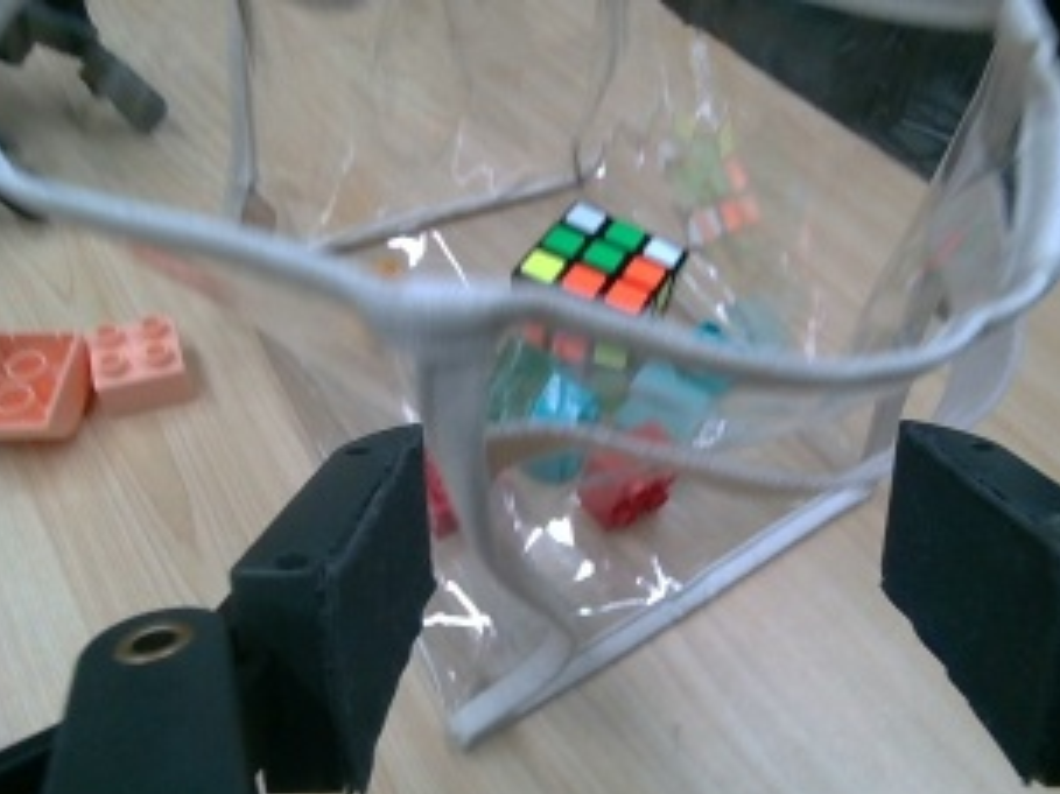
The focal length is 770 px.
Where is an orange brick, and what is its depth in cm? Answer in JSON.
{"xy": [138, 369], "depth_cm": 29.3}
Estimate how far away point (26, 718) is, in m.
0.23
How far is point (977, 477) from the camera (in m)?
0.08
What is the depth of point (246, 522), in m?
0.28
